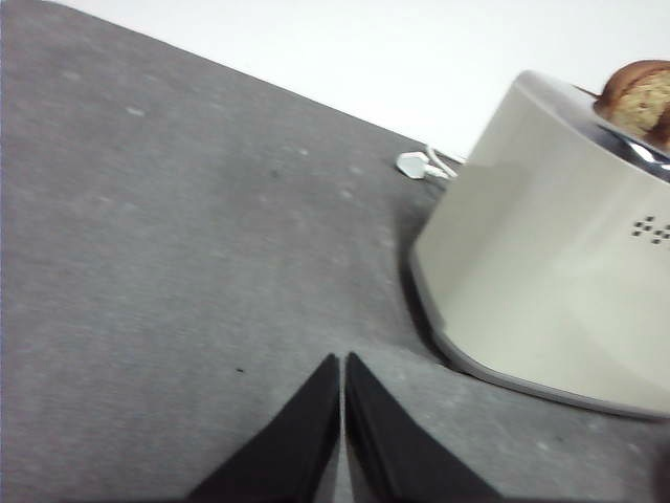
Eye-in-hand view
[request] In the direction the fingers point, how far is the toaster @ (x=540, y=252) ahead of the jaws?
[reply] Approximately 150 millimeters
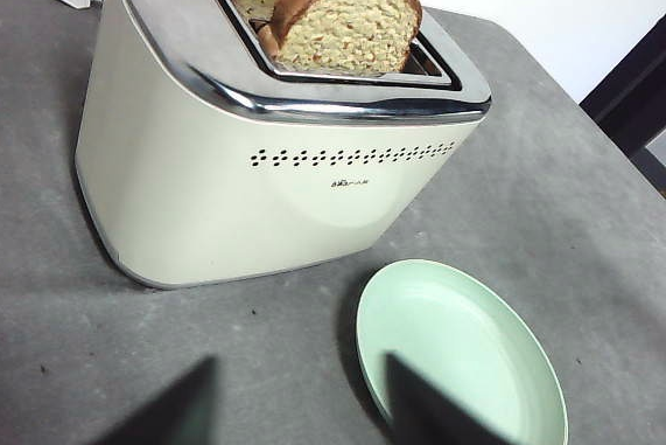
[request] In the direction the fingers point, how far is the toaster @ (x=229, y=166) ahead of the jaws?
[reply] Approximately 168 millimeters
